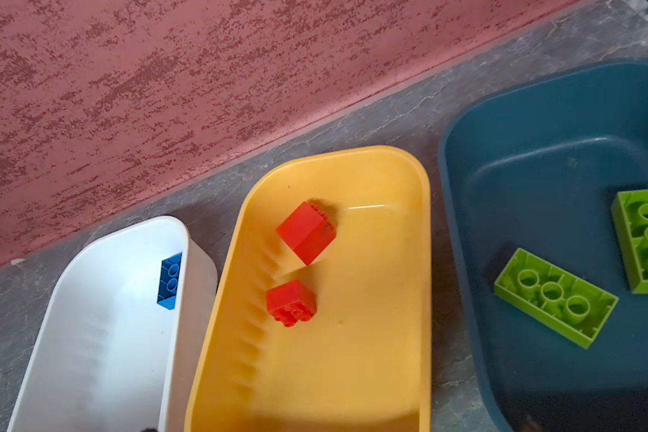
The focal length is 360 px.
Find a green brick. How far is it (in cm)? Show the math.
Position in the image: (545, 291)
Endpoints: (539, 320), (567, 272)
Size in pixels = √((567 − 539)² + (320 − 272)²) = 56 px
Actual size ≈ 3.7 cm
Depth = focal length × actual size / size in pixels = 360 × 3.7 / 56 = 23.8 cm
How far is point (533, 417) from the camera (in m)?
0.227
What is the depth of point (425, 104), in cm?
38.7
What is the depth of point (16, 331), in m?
0.464
